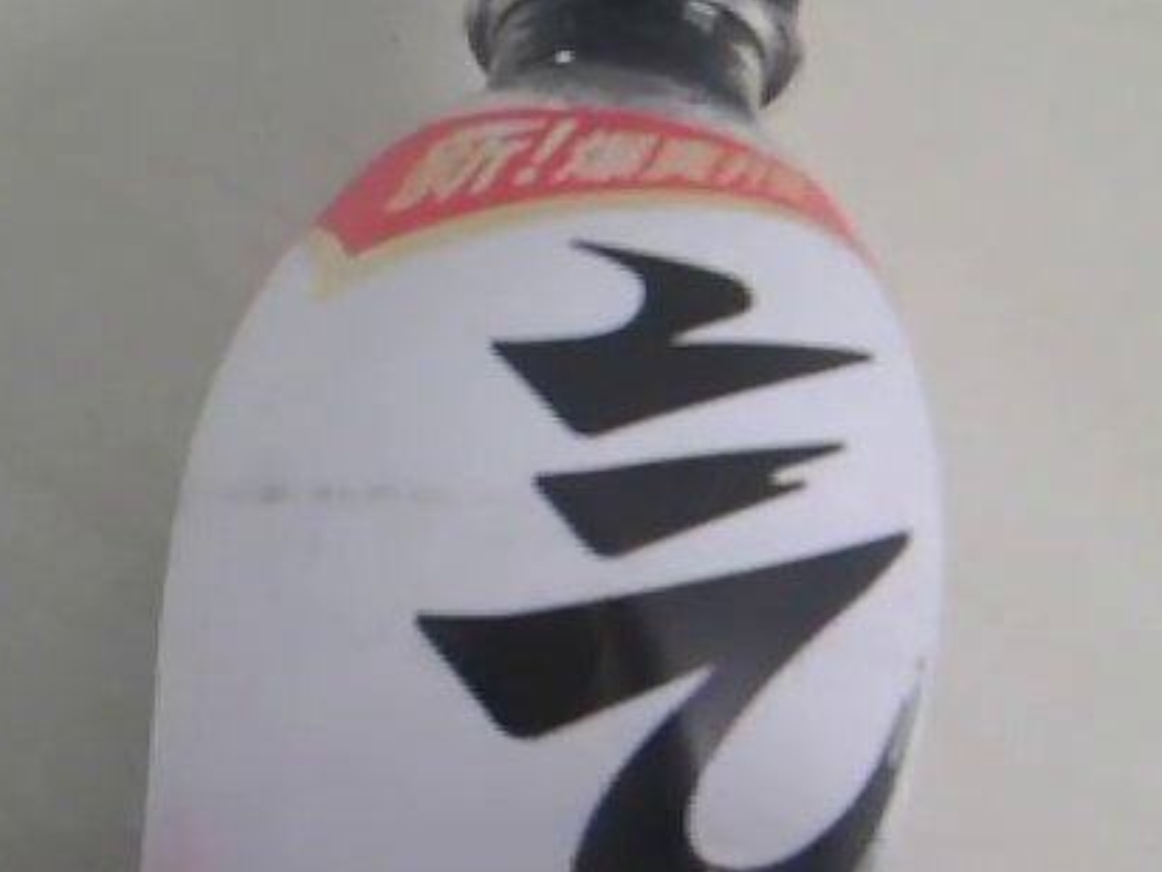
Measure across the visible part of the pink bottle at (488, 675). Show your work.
True size ≈ 5.6 cm
Endpoints: (162, 660), (920, 696)
Size in pixels = sqrt((920 - 162)^2 + (696 - 660)^2) = 759 px
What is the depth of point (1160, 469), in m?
0.171
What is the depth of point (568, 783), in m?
0.092
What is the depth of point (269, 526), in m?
0.096
